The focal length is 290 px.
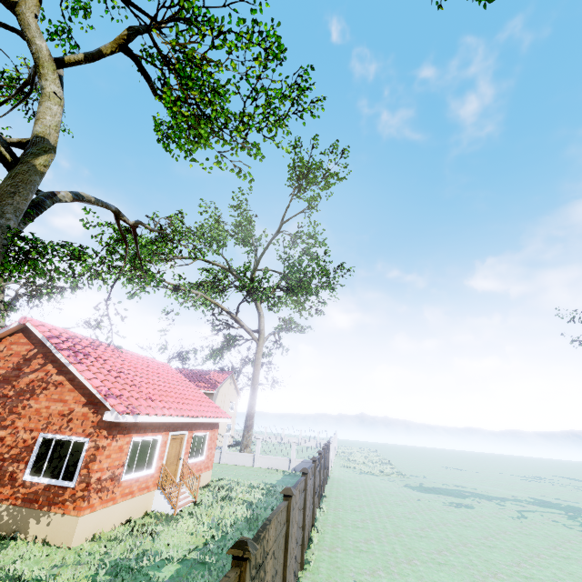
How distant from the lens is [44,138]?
8.22m

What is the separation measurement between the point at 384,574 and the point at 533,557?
6712mm

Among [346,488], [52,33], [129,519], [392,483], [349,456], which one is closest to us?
[129,519]

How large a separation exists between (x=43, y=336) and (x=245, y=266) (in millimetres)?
16620

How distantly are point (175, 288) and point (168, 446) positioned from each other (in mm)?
18582

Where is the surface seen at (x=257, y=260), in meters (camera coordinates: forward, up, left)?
(36.00, 3.77, 4.11)

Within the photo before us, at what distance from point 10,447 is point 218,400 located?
30.8m

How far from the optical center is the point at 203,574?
25.9 feet

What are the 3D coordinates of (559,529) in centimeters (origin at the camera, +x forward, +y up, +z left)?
(1446, -1186, -1335)

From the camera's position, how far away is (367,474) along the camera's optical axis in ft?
87.9

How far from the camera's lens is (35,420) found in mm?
10430

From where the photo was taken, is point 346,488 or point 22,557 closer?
point 22,557

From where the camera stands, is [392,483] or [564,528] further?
[392,483]

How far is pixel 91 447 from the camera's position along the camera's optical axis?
9719 mm

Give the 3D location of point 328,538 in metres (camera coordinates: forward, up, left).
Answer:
(10.96, -9.33, -1.42)

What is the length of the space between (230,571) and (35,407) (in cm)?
1129

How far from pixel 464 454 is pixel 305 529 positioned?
236 ft

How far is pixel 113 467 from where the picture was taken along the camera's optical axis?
1021 centimetres

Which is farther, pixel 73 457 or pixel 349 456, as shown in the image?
pixel 349 456

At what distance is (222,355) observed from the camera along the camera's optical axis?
37406 millimetres

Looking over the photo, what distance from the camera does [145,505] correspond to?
1186 centimetres

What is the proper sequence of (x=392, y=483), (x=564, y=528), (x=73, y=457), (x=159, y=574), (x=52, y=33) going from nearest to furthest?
(x=159, y=574)
(x=73, y=457)
(x=52, y=33)
(x=564, y=528)
(x=392, y=483)

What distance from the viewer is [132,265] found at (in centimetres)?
2762
